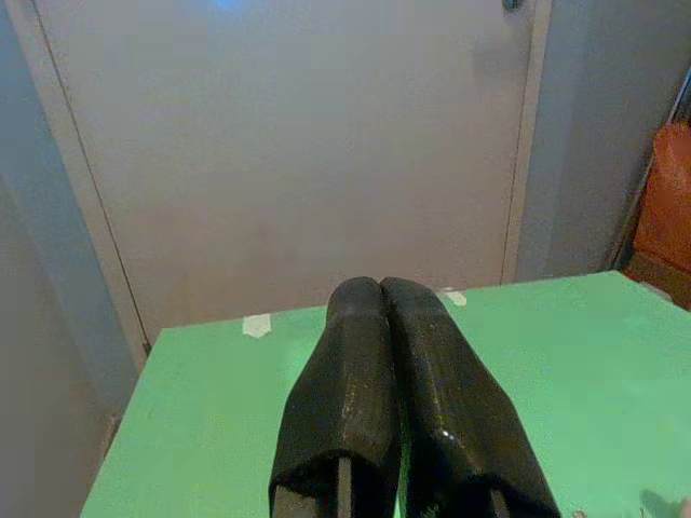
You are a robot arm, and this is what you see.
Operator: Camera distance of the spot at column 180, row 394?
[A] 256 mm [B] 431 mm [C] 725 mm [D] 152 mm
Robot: B
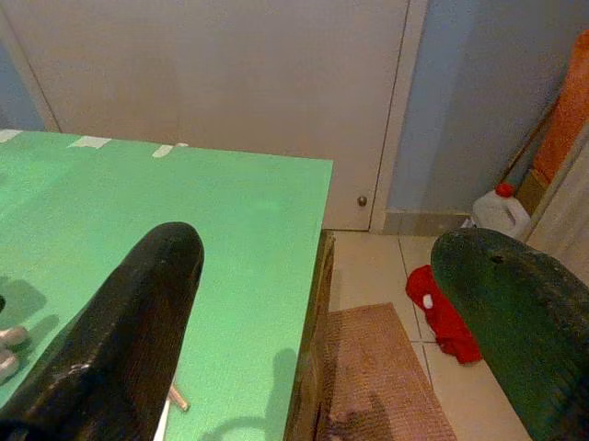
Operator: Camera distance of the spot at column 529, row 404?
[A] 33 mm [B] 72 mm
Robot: B
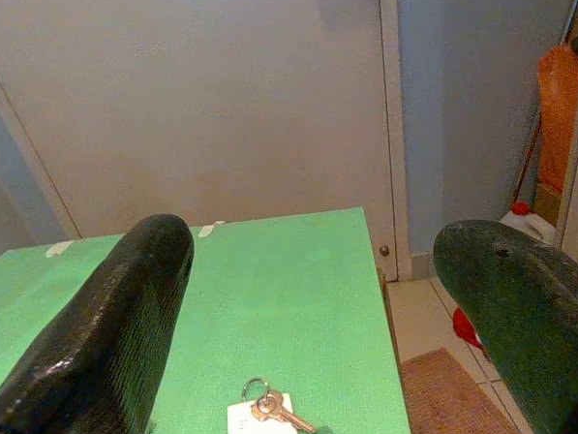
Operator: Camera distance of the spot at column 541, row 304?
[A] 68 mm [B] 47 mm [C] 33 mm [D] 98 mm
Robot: A
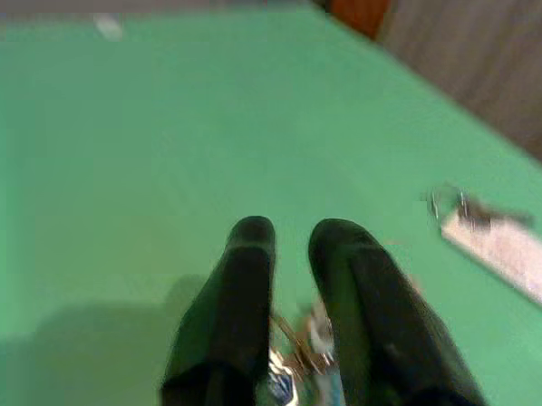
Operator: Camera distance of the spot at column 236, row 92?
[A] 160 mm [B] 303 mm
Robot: B
